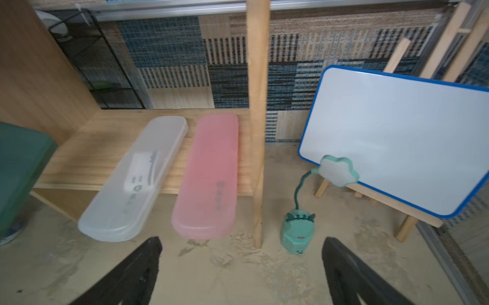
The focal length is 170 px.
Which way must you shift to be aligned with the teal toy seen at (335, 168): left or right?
right
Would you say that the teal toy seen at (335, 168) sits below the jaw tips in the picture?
no
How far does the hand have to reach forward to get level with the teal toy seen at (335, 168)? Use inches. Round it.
5
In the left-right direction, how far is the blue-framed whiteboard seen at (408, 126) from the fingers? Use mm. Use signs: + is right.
304
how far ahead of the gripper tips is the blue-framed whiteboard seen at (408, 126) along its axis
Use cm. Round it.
24
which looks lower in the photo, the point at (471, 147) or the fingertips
the fingertips
